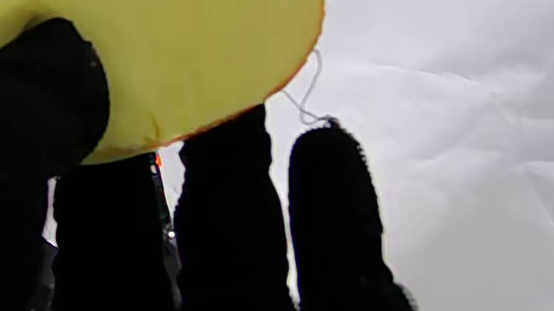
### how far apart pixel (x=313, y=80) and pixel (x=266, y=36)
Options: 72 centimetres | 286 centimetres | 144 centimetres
72 centimetres

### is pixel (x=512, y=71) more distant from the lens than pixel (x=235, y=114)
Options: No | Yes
Yes

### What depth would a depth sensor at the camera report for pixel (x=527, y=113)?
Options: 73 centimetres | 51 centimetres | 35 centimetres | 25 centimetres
73 centimetres

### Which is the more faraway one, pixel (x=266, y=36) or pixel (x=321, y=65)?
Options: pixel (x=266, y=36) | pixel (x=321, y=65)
pixel (x=321, y=65)

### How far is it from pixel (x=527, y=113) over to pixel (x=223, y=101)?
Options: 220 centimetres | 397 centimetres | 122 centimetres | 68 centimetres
68 centimetres

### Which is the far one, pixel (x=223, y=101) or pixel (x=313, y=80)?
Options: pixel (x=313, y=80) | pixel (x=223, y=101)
pixel (x=313, y=80)

